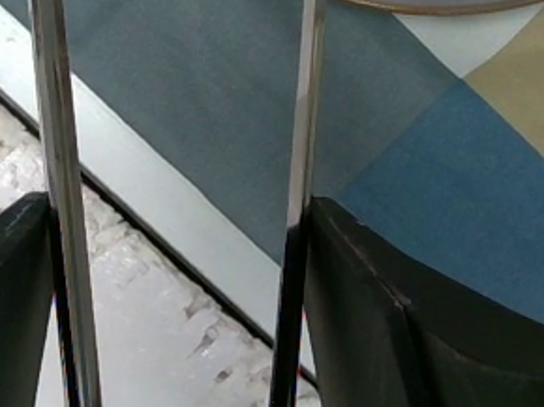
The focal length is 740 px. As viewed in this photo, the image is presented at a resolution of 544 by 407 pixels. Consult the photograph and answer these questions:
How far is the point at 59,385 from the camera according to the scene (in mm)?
309

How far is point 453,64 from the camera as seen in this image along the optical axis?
259mm

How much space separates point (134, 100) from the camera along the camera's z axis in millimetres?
263

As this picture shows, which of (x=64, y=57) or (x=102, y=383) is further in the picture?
(x=102, y=383)

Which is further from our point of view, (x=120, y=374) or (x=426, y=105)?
(x=120, y=374)

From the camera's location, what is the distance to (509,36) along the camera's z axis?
10.04 inches

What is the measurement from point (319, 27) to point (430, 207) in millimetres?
77

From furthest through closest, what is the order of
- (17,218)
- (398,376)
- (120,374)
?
1. (120,374)
2. (17,218)
3. (398,376)

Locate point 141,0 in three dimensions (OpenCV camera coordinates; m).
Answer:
(-0.045, -0.071, 0.251)

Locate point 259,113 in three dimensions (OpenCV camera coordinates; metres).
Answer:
(-0.005, -0.032, 0.265)

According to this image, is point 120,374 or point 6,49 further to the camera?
point 120,374

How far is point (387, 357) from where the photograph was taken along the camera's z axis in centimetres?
8.8

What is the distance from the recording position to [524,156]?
0.889ft

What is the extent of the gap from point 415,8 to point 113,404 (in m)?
0.20

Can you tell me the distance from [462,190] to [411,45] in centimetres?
5.6

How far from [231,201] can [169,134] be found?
0.03m

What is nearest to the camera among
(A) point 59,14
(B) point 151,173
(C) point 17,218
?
(C) point 17,218

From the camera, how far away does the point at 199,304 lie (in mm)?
296

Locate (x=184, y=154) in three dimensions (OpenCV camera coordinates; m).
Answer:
(-0.032, -0.018, 0.271)

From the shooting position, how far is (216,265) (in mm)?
289

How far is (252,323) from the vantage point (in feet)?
0.98

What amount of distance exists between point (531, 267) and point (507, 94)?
65mm

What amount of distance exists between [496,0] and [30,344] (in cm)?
18.4
